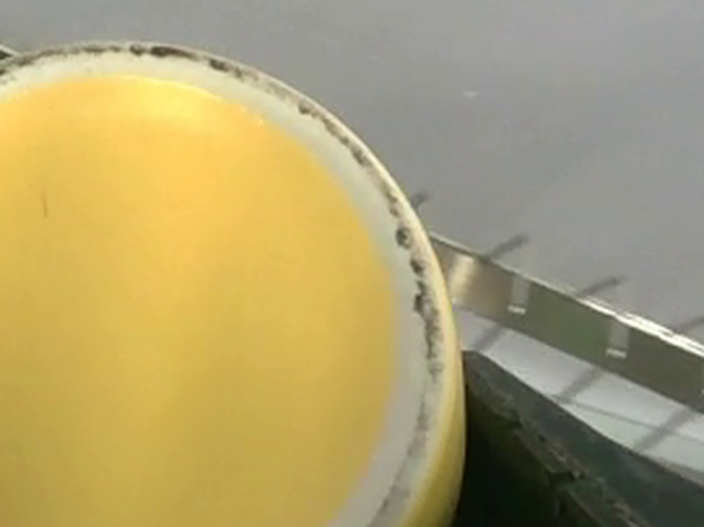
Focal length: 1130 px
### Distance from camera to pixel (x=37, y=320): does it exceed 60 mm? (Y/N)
Y.

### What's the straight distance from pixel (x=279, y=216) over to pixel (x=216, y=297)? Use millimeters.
~10 mm

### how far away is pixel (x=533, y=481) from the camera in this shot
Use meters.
Depth: 0.111 m.

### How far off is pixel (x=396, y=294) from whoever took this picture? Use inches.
Pixel (x=396, y=294) sits about 4.1 in away.

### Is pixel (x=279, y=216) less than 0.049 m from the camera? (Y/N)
N.

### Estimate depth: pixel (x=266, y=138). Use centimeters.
I'd say 10.8 cm.

